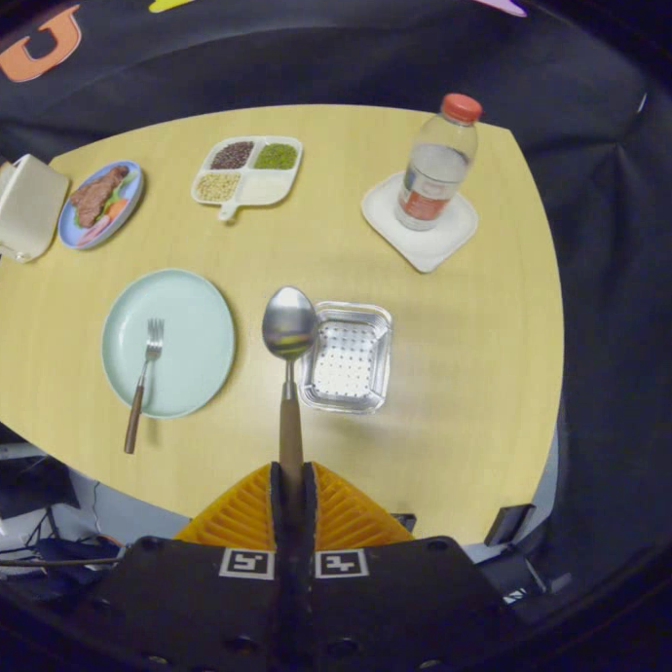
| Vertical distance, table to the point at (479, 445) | 0 cm |
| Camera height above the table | 36 cm |
